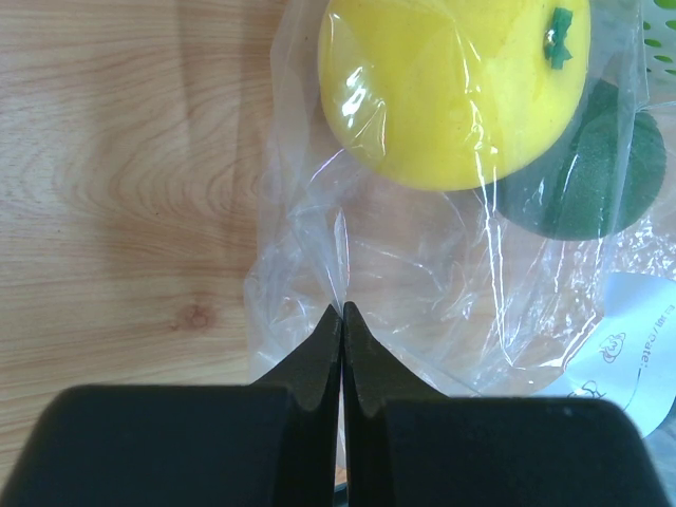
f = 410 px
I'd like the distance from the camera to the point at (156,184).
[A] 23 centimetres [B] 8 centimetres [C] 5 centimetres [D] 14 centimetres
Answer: [D]
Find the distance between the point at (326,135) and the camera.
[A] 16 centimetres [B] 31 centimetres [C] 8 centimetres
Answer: [A]
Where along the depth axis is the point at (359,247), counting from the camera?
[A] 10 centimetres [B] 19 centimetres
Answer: [B]
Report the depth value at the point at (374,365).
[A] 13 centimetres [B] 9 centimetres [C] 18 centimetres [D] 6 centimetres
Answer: [B]
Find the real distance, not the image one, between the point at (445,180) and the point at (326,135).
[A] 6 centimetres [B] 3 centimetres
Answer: [A]
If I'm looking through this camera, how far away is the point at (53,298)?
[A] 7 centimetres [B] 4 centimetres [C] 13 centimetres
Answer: [C]
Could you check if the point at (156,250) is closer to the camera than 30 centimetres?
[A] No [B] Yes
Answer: [B]
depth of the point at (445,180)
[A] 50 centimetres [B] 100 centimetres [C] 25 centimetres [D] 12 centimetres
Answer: [D]
